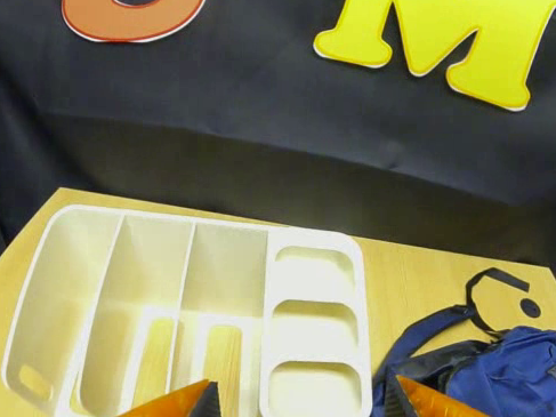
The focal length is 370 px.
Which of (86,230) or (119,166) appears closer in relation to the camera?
(86,230)

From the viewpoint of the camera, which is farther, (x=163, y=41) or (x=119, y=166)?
(x=119, y=166)

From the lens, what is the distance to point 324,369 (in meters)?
0.273

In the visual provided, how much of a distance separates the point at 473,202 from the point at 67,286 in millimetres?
663

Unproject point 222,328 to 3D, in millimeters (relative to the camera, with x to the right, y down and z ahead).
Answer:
(-78, 182, 461)

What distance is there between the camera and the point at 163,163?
61.7 cm

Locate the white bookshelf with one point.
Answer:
(182, 326)

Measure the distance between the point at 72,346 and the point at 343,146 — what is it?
0.520m

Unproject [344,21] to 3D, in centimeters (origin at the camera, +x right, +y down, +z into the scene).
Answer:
(8.4, -29.4, 43.0)

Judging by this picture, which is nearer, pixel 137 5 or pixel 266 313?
pixel 266 313

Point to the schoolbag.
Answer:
(524, 383)

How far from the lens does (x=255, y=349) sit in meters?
0.440

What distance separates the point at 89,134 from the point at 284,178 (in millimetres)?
368

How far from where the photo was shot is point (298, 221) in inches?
26.83

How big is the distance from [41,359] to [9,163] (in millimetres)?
530

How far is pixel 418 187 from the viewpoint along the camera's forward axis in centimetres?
59.1

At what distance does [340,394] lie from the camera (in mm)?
254

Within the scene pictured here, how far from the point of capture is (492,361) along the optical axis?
1.213ft

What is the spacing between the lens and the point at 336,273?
0.349 meters
